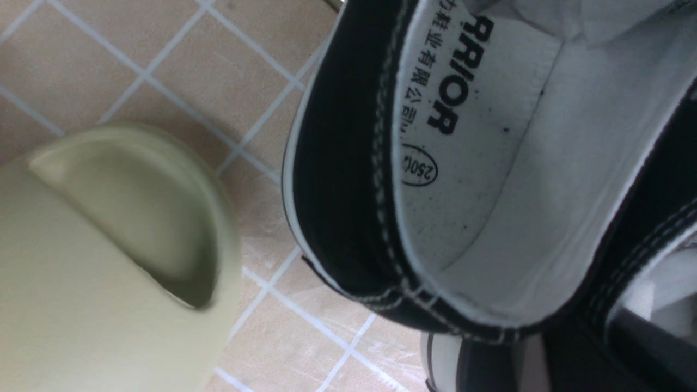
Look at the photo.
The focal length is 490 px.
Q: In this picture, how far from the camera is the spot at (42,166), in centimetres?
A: about 17.4 cm
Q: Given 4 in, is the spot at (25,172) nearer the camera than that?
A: no
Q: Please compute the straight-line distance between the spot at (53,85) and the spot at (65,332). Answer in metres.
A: about 0.109 m
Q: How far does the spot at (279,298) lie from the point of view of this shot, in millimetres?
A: about 223 mm
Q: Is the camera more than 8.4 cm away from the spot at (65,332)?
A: yes
